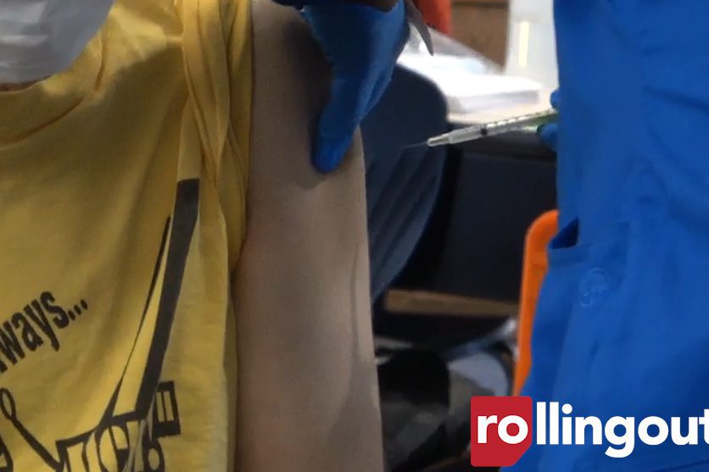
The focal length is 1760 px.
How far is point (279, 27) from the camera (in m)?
1.027
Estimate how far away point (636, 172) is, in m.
0.804
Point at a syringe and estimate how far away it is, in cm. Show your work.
Pixel: (494, 128)
Edges: (427, 143), (558, 113)
Apparent size = sqrt((558 - 427)^2 + (143 - 113)^2) = 134 px
Real size ≈ 9.6 cm
Distance = focal length * real size / apparent size = 1760 * 9.6 / 134 = 126.1 cm
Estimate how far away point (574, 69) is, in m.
0.836
